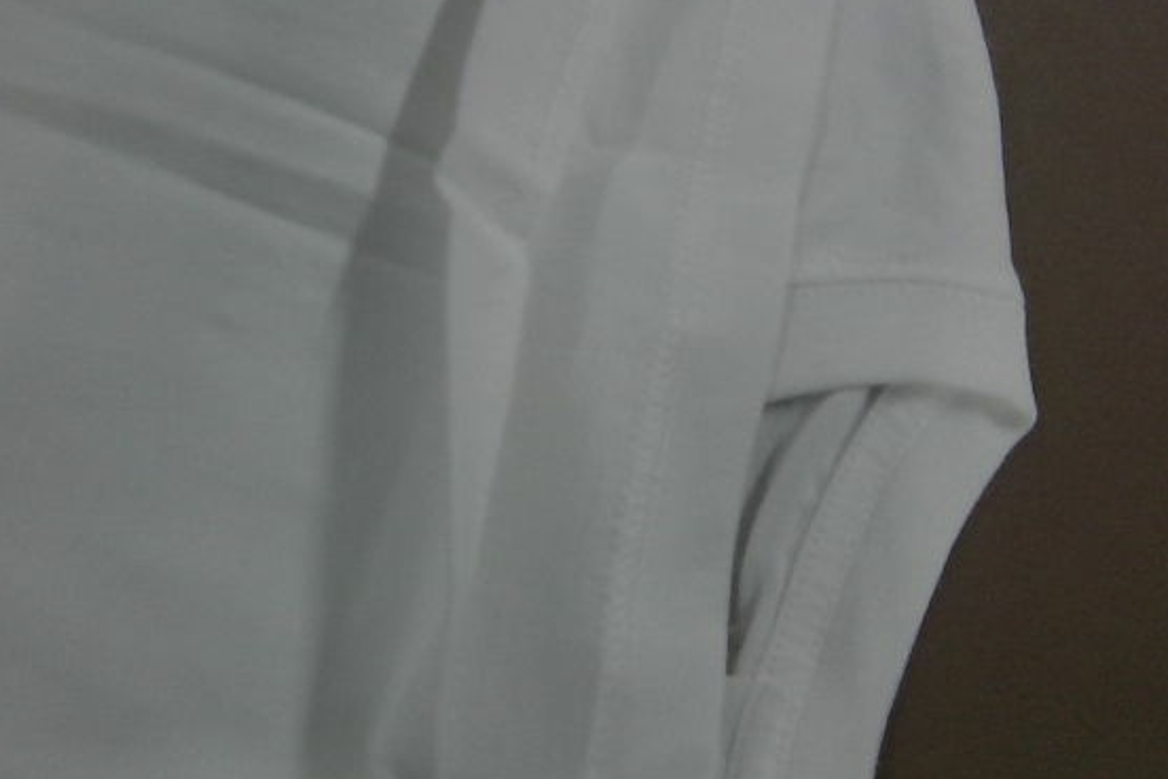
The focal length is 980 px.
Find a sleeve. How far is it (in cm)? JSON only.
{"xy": [900, 405], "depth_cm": 18.5}
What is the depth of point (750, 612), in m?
0.173
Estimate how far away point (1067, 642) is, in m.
0.184
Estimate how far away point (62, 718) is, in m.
0.153
